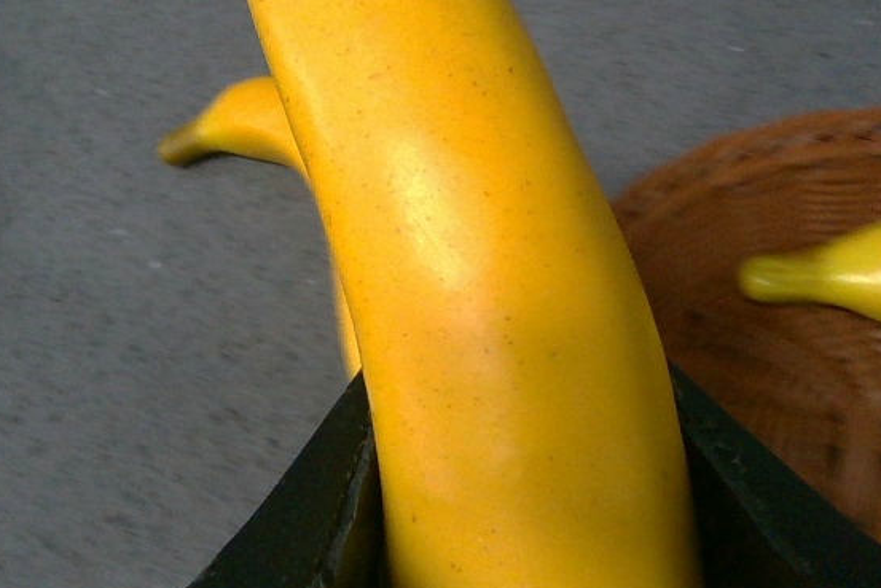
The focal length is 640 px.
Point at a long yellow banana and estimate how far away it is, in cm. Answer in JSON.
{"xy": [531, 459], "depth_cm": 6.6}
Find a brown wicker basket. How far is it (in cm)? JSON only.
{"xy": [840, 392], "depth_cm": 20.6}
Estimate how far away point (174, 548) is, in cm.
22.3
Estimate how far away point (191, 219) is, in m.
0.293
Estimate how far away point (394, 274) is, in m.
0.074
